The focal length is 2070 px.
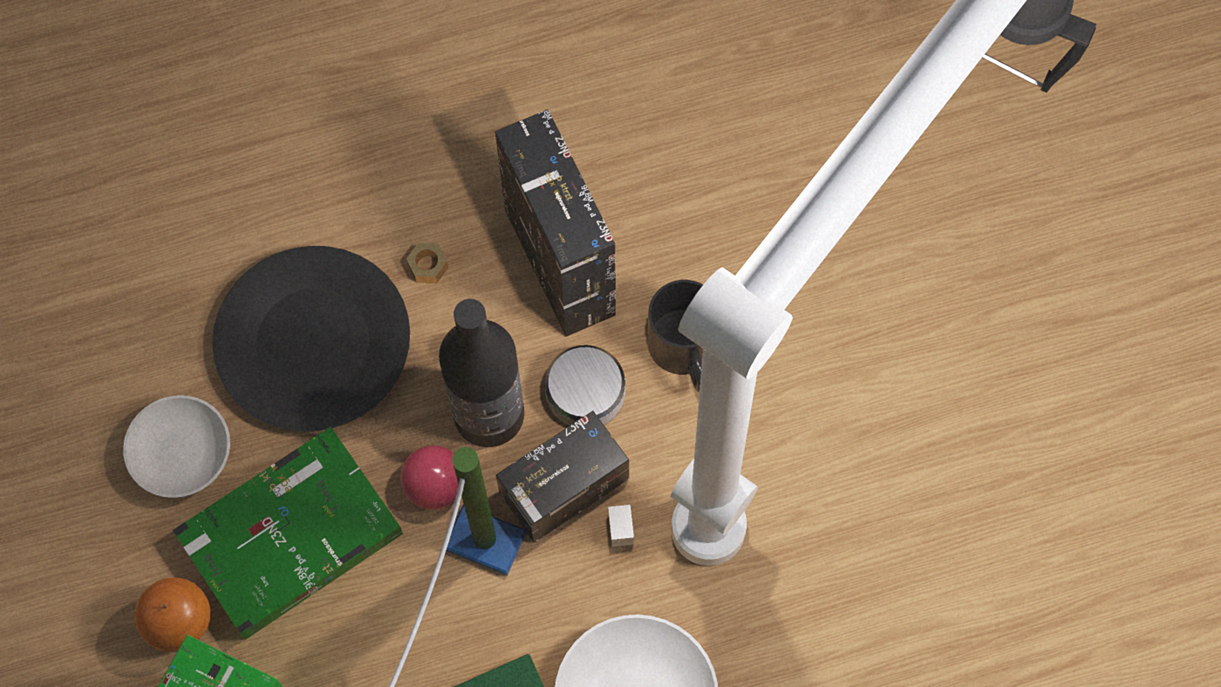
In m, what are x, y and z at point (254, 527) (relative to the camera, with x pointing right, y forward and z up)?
(-0.367, 2.130, -0.189)

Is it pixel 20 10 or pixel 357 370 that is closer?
pixel 357 370

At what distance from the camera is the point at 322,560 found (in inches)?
83.38

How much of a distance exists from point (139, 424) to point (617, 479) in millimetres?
506

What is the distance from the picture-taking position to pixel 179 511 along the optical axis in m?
2.167

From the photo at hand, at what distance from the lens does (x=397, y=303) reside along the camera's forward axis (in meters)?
2.228

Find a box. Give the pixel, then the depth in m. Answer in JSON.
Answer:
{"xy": [557, 222], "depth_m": 2.055}

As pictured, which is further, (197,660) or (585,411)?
(585,411)

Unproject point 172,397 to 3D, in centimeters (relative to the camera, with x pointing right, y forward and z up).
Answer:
(-46.2, 218.0, -5.7)

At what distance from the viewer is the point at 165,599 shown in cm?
206.5

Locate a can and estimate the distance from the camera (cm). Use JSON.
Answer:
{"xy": [584, 384], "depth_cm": 217.5}

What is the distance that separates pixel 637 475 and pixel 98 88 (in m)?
0.757

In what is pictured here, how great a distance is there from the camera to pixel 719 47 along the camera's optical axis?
2348 millimetres

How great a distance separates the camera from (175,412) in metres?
2.192

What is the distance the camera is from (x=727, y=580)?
2140 mm

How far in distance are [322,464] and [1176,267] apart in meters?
0.945

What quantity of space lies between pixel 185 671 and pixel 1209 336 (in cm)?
112.7

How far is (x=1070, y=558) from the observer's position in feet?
7.040

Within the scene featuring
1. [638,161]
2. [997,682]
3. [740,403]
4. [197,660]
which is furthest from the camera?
[638,161]
